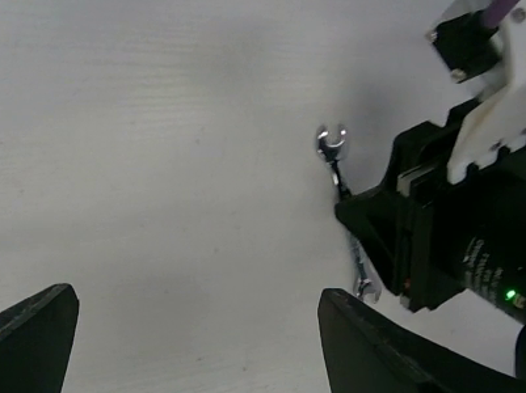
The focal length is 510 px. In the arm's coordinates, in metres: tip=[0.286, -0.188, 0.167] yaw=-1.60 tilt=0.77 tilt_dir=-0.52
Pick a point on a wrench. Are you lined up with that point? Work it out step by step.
Wrench: pixel (340, 172)
Going straight down, the gripper lands at: (95, 214)
Gap right in the image ≈ 0.162 m
Gap up in the image ≈ 0.018 m
Image right, in the arm's axes = (cos(yaw), sin(yaw)) = (cos(-1.60), sin(-1.60)) = (-0.029, -1.000)
Image up, in the arm's axes = (-sin(yaw), cos(yaw)) = (1.000, -0.029)
Move = gap right * image right + gap up * image up = 0.162 * (-0.029, -1.000) + 0.018 * (1.000, -0.029) = (0.013, -0.163) m
Target = tip + move = (0.286, -0.188) + (0.013, -0.163) = (0.299, -0.351) m
Length of the move = sqrt(0.013^2 + (-0.163)^2) = 0.164 m
Lined up (within 0.02 m)? 0.164 >= 0.02, so no
